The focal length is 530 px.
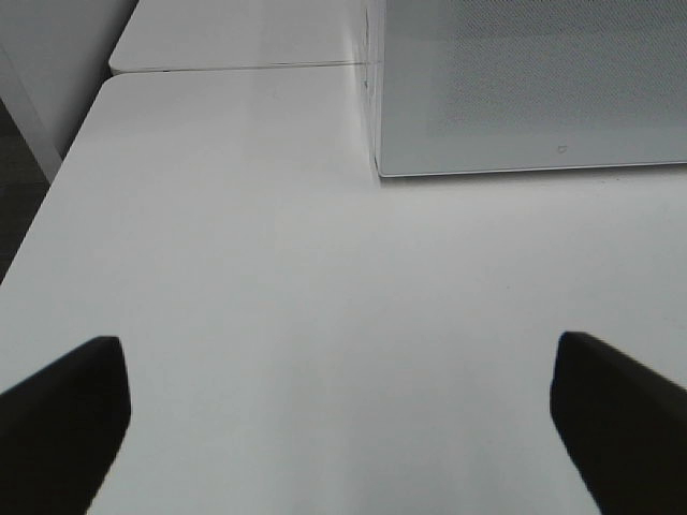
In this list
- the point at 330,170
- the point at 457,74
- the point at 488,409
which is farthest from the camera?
the point at 330,170

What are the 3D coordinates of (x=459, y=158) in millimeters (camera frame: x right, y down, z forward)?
(115, -74, 517)

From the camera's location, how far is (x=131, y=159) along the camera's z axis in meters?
0.599

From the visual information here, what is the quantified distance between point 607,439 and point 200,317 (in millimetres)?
385

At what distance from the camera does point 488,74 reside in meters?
0.452

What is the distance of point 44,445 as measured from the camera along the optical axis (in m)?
0.089

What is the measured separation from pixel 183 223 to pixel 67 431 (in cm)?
44.4

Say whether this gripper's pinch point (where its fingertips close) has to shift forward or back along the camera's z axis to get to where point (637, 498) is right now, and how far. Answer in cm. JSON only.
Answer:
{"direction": "back", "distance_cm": 2.8}

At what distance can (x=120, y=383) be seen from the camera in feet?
0.384

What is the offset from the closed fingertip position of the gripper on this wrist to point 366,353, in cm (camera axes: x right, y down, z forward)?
(2.0, 6.1, 29.2)

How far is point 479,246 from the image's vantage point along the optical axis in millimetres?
477

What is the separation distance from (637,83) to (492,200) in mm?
155

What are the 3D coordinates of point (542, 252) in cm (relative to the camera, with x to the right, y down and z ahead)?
(17.6, 1.6, 46.7)

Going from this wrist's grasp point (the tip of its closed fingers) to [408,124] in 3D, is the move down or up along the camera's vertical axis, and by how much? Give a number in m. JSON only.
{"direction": "up", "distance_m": 0.131}

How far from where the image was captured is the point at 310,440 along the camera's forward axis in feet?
1.210

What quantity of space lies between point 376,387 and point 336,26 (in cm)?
57.7

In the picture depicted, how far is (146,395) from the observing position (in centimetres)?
40.0

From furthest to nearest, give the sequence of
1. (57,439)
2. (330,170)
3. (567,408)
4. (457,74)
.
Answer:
(330,170), (457,74), (567,408), (57,439)

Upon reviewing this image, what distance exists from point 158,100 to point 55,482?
2.137 ft

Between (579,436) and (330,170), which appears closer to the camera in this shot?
(579,436)

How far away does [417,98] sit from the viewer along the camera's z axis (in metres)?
0.459

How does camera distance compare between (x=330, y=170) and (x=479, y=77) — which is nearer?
(x=479, y=77)

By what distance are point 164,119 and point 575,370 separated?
62.2cm

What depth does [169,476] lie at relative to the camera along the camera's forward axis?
1.177 feet

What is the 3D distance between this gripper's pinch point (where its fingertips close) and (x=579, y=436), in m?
0.051

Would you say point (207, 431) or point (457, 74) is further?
point (457, 74)

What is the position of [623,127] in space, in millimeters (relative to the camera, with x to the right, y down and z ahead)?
(260, -99, 493)
